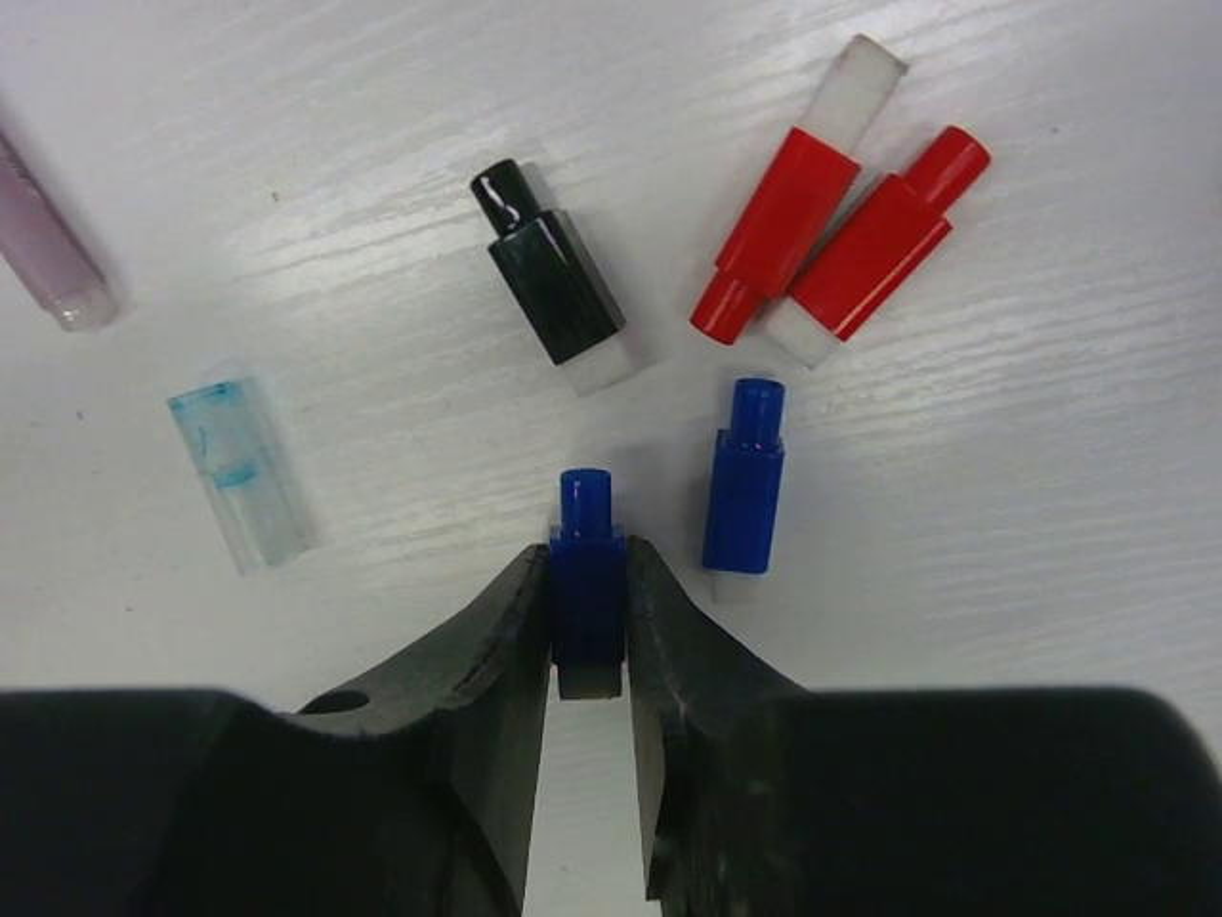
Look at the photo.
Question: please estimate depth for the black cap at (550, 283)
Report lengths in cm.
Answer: It's about 12.4cm away.

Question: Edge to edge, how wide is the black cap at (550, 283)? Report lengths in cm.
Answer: Probably around 1.4cm.

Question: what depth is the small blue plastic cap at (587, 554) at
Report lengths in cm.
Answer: Estimated at 13.4cm.

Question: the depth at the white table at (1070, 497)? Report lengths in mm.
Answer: The white table at (1070, 497) sits about 133mm away.

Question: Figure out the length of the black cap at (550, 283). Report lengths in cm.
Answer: Estimated 3.3cm.

